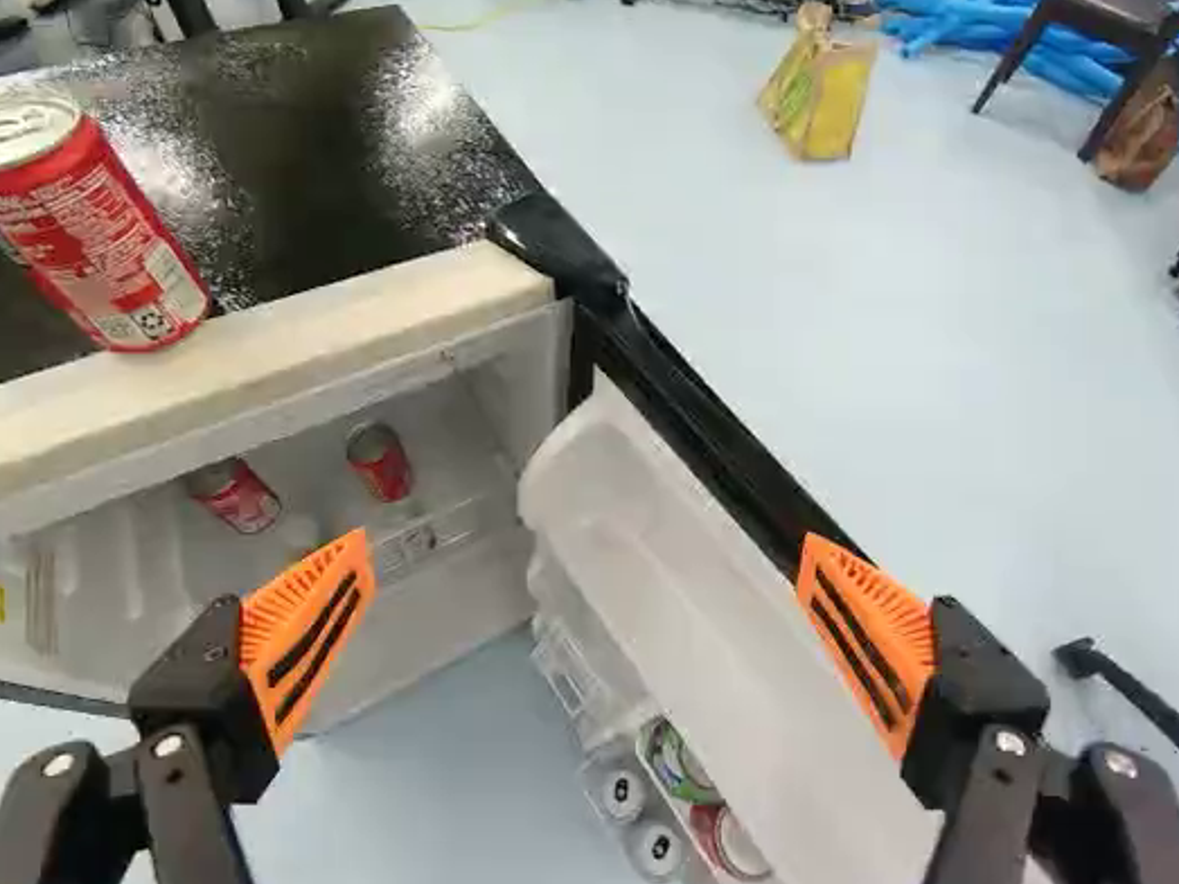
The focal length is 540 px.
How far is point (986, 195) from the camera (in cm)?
185.9
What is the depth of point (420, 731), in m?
0.870
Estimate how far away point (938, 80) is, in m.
2.327
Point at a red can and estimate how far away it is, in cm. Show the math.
Position in the image: (80, 226)
Edge pixels: (25, 267), (126, 166)
Span in the image = √((126 − 25)² + (267 − 166)²) = 143 px
True span ≈ 5.7 cm
Depth = focal length × true span ÷ span in the image = 540 × 5.7 ÷ 143 = 21.5 cm
